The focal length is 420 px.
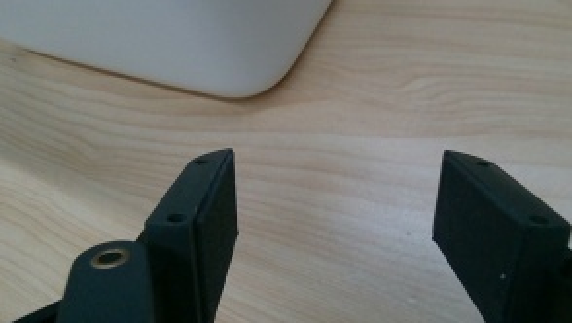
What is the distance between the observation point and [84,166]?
24.6 cm

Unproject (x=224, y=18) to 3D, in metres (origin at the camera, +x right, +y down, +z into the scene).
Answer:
(-0.026, -0.062, 0.185)

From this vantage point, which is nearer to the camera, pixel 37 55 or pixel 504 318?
pixel 504 318

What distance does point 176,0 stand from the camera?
17.7cm

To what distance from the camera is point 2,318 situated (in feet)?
0.679

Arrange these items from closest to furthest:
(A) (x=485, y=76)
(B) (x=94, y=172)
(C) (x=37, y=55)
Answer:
(A) (x=485, y=76) < (B) (x=94, y=172) < (C) (x=37, y=55)

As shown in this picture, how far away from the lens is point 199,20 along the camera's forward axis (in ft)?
0.607

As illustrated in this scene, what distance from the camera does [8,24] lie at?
0.899 feet

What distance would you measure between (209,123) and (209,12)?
72 millimetres

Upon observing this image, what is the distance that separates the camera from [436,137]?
19.9cm

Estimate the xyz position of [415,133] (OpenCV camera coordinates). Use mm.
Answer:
(63, -14, 202)

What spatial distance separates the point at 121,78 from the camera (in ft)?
0.913

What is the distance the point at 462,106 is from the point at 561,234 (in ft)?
0.482

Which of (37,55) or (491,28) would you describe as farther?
(37,55)

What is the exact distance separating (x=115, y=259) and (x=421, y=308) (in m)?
0.129

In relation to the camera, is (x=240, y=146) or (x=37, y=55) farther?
(x=37, y=55)

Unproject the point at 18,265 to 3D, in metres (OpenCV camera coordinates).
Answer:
(-0.137, 0.054, 0.221)

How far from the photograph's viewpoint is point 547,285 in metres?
0.071

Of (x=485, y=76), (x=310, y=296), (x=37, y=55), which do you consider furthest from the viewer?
(x=37, y=55)

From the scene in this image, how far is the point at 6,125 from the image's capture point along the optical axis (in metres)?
0.283

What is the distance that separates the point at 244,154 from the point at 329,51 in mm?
79

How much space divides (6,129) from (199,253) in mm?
266
